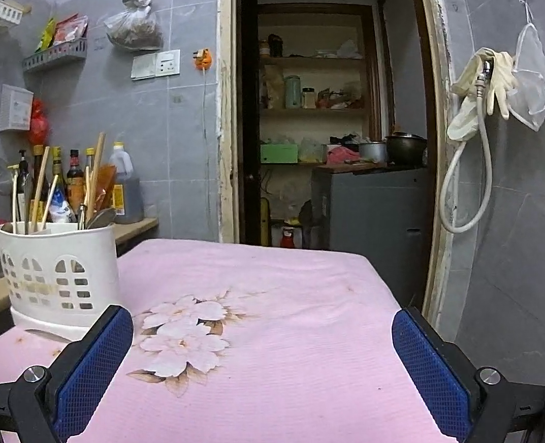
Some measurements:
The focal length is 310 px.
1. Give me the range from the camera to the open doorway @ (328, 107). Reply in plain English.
Approximately 6.8 ft.
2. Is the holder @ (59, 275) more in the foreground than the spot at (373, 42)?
Yep.
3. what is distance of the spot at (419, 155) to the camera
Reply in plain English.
Around 4.2 ft.
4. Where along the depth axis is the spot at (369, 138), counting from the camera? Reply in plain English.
It's roughly 6.7 ft from the lens.
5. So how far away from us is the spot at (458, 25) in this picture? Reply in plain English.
I'd estimate 2.5 ft.
